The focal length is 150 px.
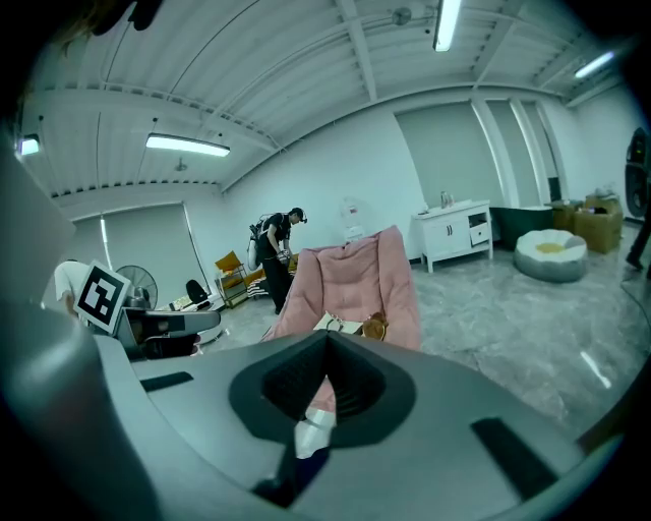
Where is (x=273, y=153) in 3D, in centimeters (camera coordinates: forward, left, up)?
(248.8, 101.0, 198.3)

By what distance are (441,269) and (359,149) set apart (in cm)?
213.6

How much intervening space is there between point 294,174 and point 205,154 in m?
1.659

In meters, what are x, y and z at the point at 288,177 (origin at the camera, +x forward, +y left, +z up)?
(2.590, 0.702, 1.479)

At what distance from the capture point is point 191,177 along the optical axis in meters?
2.382

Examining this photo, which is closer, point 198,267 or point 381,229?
point 381,229

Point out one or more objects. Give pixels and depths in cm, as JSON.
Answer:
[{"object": "bag", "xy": [341, 327], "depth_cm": 70.5}, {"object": "chair", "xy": [356, 275], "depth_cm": 81.0}]

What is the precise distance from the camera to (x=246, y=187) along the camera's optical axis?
9.790 ft

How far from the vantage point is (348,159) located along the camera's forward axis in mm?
2173

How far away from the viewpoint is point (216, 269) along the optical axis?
9.848 ft

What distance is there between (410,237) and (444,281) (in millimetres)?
846

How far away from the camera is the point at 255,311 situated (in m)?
2.357

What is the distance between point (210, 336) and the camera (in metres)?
1.819

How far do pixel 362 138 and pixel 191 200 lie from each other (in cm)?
361.5

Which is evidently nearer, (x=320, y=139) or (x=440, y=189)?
(x=440, y=189)

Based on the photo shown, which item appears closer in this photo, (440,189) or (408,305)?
(408,305)

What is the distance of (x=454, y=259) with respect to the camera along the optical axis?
1.867 meters

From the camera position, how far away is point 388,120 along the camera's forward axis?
1805 millimetres
